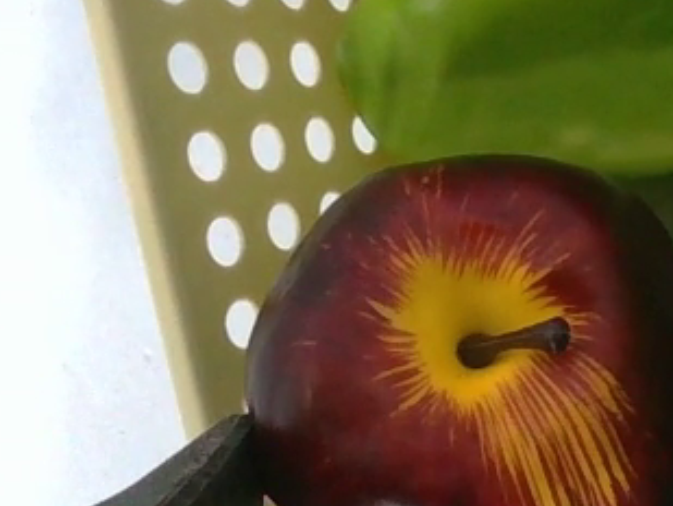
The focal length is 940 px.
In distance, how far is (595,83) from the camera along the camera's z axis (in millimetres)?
152

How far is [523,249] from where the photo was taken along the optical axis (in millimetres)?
128

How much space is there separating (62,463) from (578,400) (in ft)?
0.770

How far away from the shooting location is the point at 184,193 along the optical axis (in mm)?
164

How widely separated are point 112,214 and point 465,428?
18.3 cm

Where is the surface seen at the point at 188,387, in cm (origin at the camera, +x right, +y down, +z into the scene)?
(-2.4, 2.3, 16.3)

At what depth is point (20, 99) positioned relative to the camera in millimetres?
295

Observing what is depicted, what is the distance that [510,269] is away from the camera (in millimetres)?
128

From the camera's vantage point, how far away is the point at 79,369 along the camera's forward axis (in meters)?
0.303

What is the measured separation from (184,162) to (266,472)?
0.186 ft

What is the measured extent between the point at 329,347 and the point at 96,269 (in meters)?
0.175

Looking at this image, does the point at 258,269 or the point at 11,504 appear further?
the point at 11,504

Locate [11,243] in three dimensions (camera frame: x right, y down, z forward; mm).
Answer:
(-99, -2, 309)

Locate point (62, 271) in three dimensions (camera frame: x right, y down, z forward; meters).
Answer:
(-0.081, 0.006, 0.298)

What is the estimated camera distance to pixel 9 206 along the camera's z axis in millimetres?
306

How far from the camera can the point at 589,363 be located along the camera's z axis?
0.122 metres

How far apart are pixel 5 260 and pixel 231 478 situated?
206mm

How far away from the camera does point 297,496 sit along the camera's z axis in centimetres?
13.1

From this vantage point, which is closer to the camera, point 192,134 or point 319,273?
point 319,273

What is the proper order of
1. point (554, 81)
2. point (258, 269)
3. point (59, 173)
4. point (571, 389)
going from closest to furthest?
point (571, 389), point (554, 81), point (258, 269), point (59, 173)

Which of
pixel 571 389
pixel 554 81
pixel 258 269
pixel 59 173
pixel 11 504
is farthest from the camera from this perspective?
pixel 11 504

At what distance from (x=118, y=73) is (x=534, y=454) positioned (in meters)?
0.089
